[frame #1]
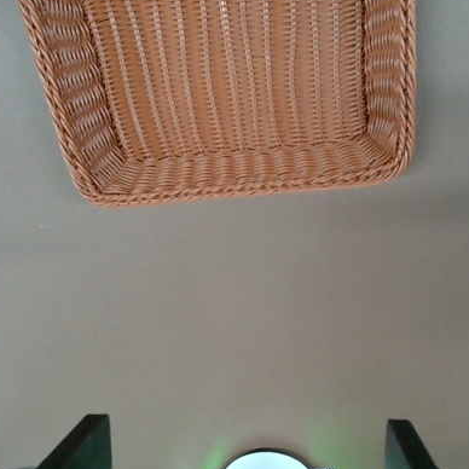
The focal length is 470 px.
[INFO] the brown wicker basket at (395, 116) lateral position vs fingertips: 12.5 centimeters right
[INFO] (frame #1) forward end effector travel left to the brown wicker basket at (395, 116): 31.2 centimeters
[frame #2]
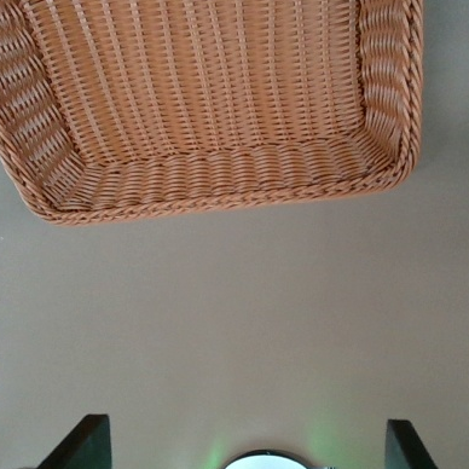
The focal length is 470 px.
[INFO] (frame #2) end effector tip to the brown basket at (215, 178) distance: 29.9 centimeters
